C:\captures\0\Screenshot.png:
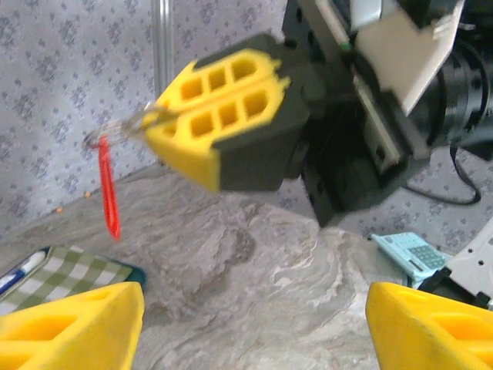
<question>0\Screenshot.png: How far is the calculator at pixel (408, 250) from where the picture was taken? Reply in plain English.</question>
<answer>Along the camera's viewing axis, the calculator at pixel (408, 250) is 25.3 inches out.</answer>
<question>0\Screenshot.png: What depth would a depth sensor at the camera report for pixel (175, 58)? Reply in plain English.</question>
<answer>As far as I can tell, pixel (175, 58) is 33.0 inches from the camera.</answer>
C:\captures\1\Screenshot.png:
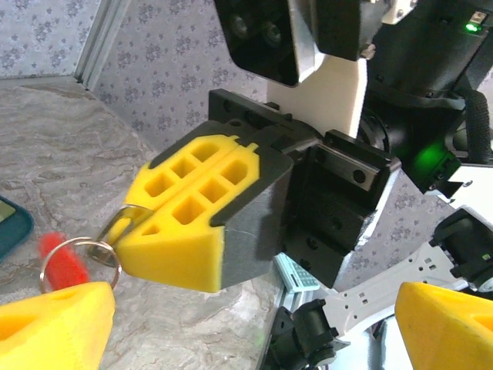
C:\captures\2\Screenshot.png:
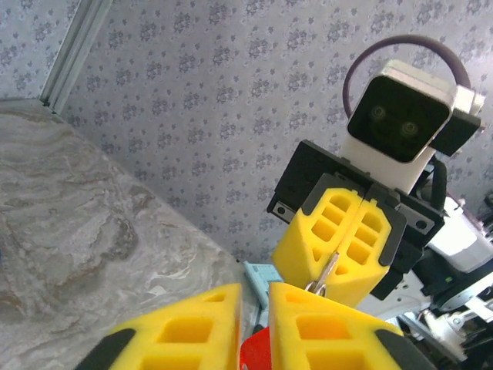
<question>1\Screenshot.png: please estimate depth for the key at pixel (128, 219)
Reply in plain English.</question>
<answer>The distance from the camera to the key at pixel (128, 219) is 4.3 inches.</answer>
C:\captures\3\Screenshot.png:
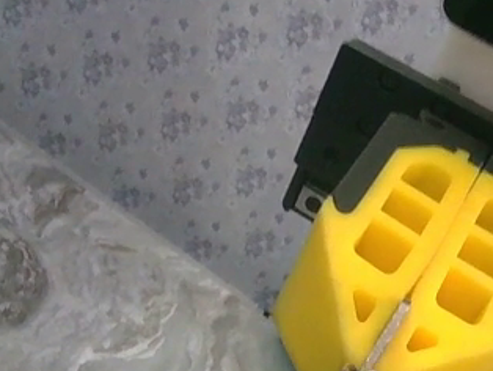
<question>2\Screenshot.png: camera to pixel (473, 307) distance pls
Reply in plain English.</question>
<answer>Seen from the camera, pixel (473, 307) lies at a depth of 16.9 inches.</answer>
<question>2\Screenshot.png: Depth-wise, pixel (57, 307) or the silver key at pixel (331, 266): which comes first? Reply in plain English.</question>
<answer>Of pixel (57, 307) and the silver key at pixel (331, 266), nearest the camera position is the silver key at pixel (331, 266).</answer>
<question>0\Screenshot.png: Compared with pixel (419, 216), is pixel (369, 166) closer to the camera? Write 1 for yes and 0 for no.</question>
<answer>1</answer>
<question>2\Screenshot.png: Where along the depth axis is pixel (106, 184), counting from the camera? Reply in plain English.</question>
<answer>Along the camera's viewing axis, pixel (106, 184) is 26.5 inches out.</answer>
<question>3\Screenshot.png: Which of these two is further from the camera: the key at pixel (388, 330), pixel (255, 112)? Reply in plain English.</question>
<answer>Between the key at pixel (388, 330) and pixel (255, 112), the greater distance from the camera belongs to pixel (255, 112).</answer>
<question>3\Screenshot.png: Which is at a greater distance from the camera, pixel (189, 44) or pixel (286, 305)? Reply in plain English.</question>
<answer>When pixel (189, 44) and pixel (286, 305) are compared by camera distance, the farther is pixel (189, 44).</answer>
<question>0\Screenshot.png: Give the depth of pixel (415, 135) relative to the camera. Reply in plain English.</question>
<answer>The camera is separated from pixel (415, 135) by 4.2 inches.</answer>
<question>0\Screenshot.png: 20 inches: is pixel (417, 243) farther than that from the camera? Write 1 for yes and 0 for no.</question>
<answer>1</answer>
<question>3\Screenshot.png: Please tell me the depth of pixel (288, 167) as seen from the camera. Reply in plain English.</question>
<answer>Relative to the camera, pixel (288, 167) sits at a depth of 30.4 inches.</answer>
